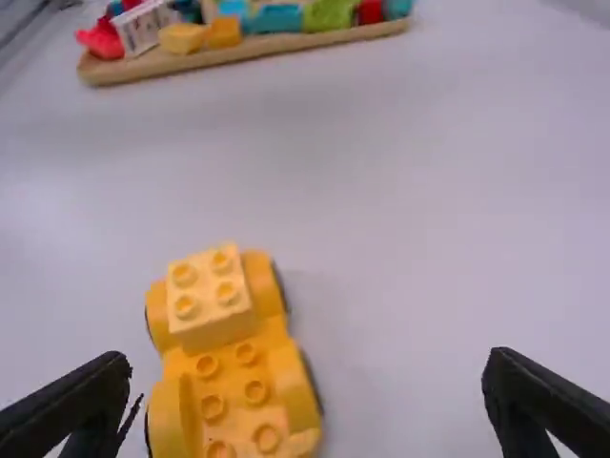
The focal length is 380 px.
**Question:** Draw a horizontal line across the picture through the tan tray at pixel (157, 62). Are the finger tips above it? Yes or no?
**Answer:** No.

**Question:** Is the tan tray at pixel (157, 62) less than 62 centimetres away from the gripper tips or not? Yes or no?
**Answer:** Yes.

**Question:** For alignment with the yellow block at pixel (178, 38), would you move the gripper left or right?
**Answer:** Left.

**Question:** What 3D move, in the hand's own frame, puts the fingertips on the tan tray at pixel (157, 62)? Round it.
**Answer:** 17 centimetres left, then 6 centimetres up, then 38 centimetres forward.

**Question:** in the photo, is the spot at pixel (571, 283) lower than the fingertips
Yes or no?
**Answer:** No.

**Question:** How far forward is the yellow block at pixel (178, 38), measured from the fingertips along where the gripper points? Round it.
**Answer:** 39 centimetres.

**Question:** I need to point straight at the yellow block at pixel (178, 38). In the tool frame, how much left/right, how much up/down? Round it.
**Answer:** 14 centimetres left, then 9 centimetres up.

